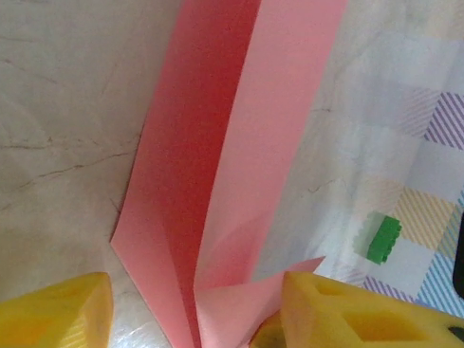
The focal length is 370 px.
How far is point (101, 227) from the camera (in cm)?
9.3
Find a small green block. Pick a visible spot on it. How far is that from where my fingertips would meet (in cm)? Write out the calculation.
Where the fingertips would meet: at (196, 291), depth ~ 9.3 cm
Small green block: at (386, 235), depth ~ 51.6 cm
Ahead = object depth - fingertip depth = 51.6 - 9.3 = 42.3 cm
Right of the fingertips ~ 26.9 cm
Down from the fingertips ~ 8.3 cm
Total distance = sqrt(ahead**2 + right**2 + down**2) = sqrt(42.3**2 + 26.9**2 + 8.3**2) = 50.8 cm
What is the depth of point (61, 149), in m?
0.08
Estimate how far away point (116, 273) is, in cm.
10.3
